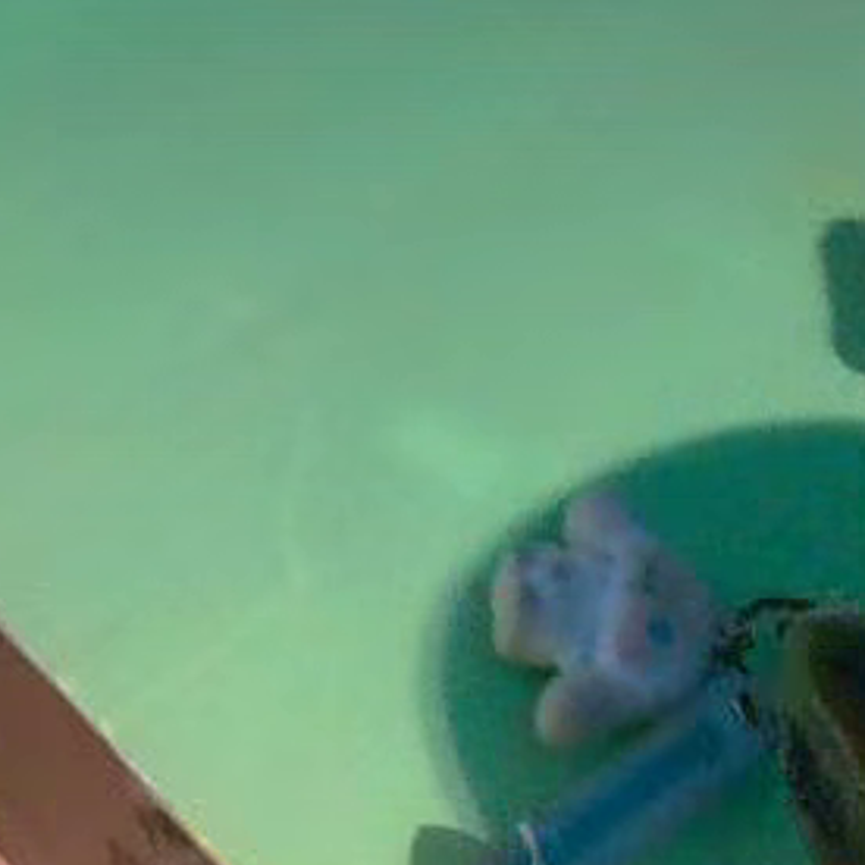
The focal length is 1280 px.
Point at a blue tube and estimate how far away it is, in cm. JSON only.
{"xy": [644, 797], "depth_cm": 20.7}
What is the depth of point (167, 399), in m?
0.269
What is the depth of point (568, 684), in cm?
21.8
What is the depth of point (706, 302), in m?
0.292
